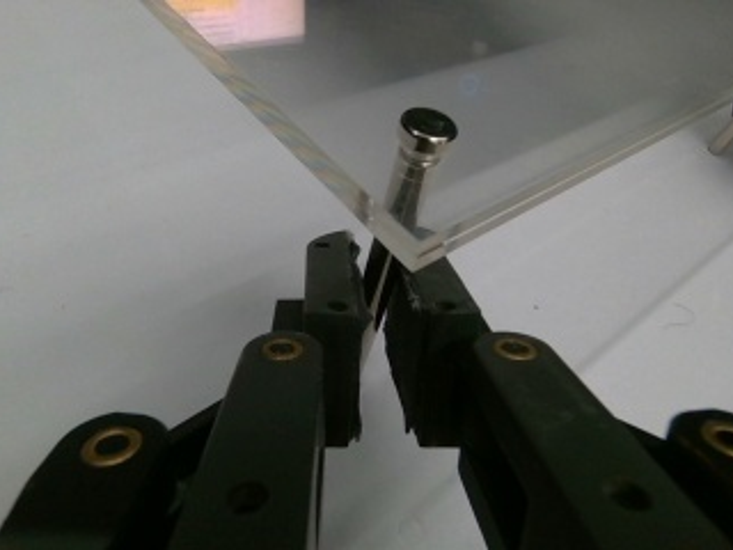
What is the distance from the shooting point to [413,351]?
0.08 m

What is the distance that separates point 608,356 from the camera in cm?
15.0

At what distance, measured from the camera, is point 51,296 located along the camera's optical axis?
10.7 cm

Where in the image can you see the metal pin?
[413, 161]

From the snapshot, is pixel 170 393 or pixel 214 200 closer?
pixel 170 393

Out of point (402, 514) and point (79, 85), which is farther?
point (79, 85)

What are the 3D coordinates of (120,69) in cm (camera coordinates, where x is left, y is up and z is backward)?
(7.6, 6.3, -14.8)

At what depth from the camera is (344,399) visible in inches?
3.02

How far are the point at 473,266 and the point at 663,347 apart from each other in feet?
0.21

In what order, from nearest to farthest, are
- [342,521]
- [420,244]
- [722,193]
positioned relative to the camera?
[420,244]
[342,521]
[722,193]

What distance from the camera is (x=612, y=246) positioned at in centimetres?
17.6

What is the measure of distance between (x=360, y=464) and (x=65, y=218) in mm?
92

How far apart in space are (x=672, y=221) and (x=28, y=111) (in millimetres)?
220

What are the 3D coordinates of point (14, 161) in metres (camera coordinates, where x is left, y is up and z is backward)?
(0.090, 0.029, -0.121)

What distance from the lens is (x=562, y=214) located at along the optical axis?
0.580 ft

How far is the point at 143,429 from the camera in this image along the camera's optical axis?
0.192 feet

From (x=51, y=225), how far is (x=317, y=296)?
79 mm

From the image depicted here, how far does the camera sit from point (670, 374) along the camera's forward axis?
15.4 cm
